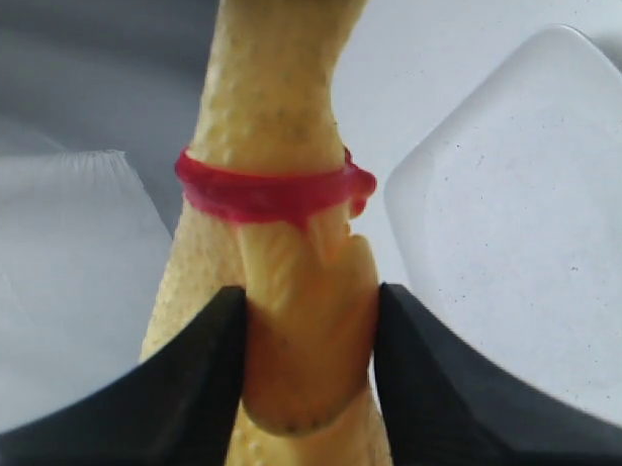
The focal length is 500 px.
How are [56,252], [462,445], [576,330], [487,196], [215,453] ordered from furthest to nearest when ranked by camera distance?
[56,252] → [487,196] → [576,330] → [215,453] → [462,445]

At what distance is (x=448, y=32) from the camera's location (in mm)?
393

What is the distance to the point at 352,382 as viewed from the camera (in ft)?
0.361

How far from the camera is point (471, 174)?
378 mm

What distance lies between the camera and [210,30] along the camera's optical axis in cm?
78.4

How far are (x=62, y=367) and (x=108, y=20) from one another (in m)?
0.497

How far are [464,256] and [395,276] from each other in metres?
0.096

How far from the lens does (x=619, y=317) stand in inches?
11.28

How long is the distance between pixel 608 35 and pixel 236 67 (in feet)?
0.872

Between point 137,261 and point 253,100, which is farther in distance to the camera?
point 137,261

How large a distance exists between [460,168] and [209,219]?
317 millimetres

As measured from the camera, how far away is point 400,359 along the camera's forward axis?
0.325ft

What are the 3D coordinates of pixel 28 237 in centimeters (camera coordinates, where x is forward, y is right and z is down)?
(65.4, -36.8, 0.5)

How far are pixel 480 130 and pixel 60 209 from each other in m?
0.551

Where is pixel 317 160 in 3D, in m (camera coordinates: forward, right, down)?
(0.104, 0.001, -0.015)

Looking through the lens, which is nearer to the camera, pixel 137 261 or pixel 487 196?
pixel 487 196

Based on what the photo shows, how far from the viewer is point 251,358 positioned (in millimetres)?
110

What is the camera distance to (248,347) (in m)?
0.110

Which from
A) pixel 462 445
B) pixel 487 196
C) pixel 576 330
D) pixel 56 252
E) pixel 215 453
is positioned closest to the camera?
pixel 462 445

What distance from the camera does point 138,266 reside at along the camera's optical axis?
693 mm

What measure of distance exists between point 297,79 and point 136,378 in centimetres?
6.3

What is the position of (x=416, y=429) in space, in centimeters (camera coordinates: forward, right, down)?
(8.9, 1.8, 3.4)

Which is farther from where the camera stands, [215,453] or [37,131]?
[37,131]
